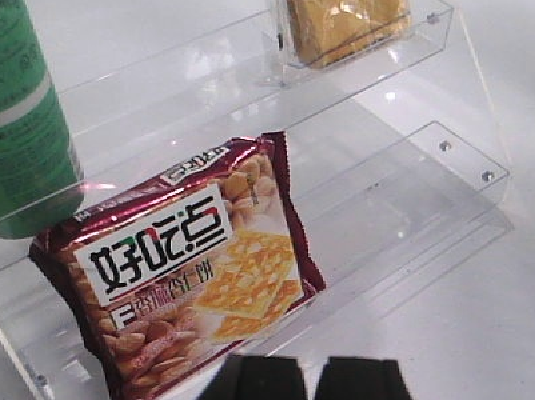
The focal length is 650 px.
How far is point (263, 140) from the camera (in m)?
0.37
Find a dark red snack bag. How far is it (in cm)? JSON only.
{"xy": [174, 271], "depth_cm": 34.6}
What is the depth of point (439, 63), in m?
0.63
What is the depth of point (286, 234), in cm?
38.6
